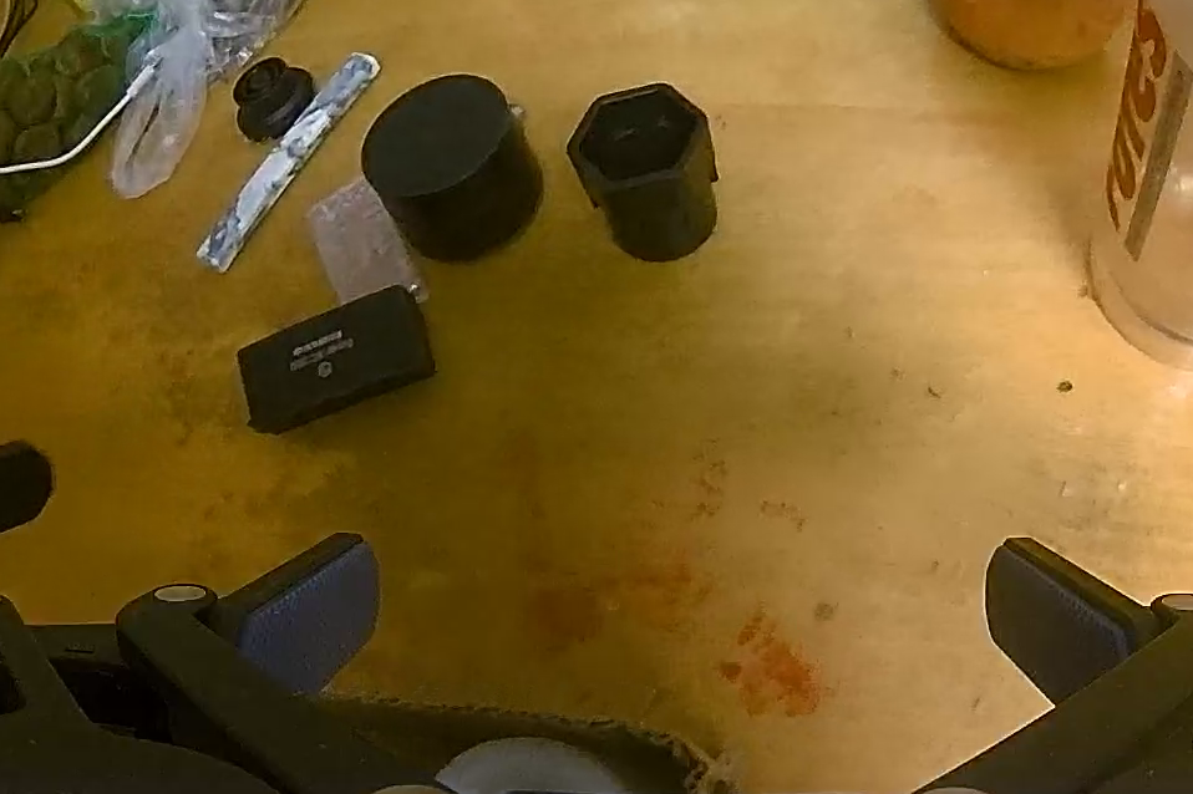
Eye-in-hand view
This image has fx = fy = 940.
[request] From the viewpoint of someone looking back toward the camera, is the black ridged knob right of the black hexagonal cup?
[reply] yes
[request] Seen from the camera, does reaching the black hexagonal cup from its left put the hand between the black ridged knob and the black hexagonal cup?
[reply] yes
